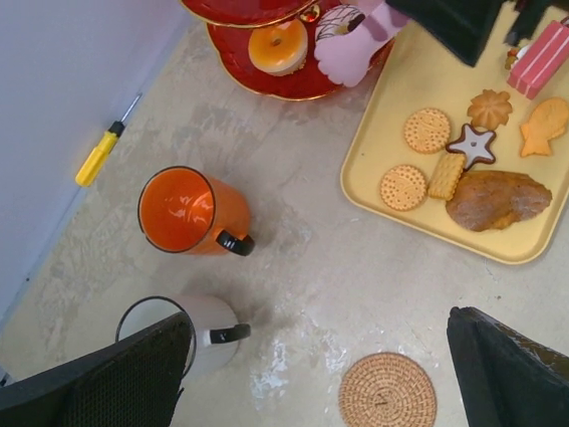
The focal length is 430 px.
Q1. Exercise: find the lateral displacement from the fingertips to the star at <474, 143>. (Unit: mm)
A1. right: 136 mm

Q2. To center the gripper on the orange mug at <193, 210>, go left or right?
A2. left

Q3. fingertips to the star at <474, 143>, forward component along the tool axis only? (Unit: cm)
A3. 29.1 cm

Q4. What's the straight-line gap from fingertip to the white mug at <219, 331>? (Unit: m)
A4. 0.285 m

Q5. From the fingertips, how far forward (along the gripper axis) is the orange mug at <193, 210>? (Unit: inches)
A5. 10.7 in

